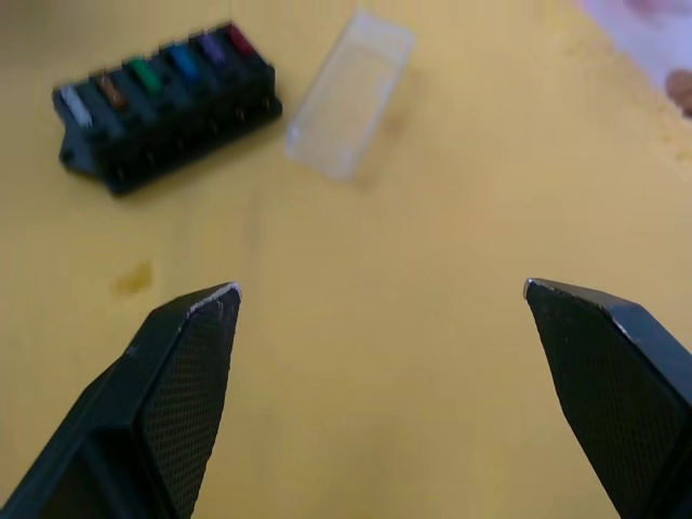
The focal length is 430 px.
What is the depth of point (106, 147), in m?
0.174
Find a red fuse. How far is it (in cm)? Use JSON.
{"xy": [239, 40], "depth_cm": 19.8}
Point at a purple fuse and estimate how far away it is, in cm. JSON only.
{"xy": [210, 48], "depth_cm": 19.2}
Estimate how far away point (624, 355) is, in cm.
6.7
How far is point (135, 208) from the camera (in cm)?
18.7
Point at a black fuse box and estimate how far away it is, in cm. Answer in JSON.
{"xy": [143, 118], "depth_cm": 18.0}
